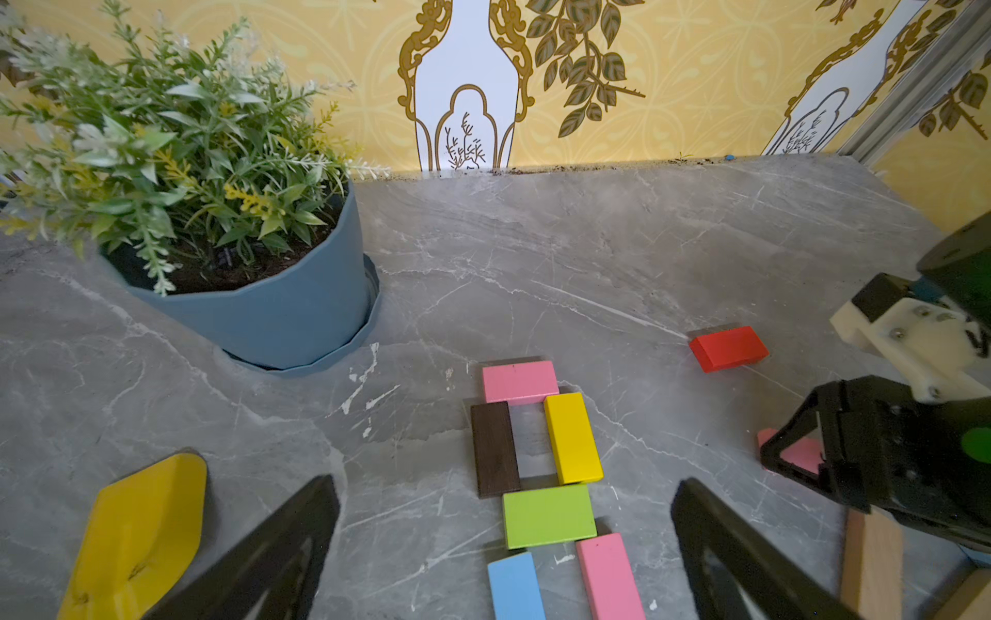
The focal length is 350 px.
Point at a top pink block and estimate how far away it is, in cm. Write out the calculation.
Location: (521, 384)
Opposite edges: (484, 388), (556, 379)
Apparent size = √((556 − 484)² + (388 − 379)²) = 73 px
True size ≈ 5.9 cm
Distance = focal length × true size / apparent size = 350 × 5.9 / 73 = 28.3 cm
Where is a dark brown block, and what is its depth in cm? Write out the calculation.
Location: (497, 470)
Opposite edges: (474, 452), (514, 446)
Apparent size = √((514 − 474)² + (452 − 446)²) = 40 px
True size ≈ 2.9 cm
Distance = focal length × true size / apparent size = 350 × 2.9 / 40 = 25.4 cm
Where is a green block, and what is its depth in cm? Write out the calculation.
Location: (548, 515)
Opposite edges: (505, 521), (592, 510)
Apparent size = √((592 − 505)² + (521 − 510)²) = 88 px
True size ≈ 5.9 cm
Distance = focal length × true size / apparent size = 350 × 5.9 / 88 = 23.5 cm
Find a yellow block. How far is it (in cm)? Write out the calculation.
Location: (573, 442)
Opposite edges: (551, 443), (592, 434)
Apparent size = √((592 − 551)² + (443 − 434)²) = 42 px
True size ≈ 3.2 cm
Distance = focal length × true size / apparent size = 350 × 3.2 / 42 = 26.7 cm
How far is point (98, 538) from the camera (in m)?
0.201
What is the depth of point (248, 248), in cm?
20.0
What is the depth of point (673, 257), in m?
0.397
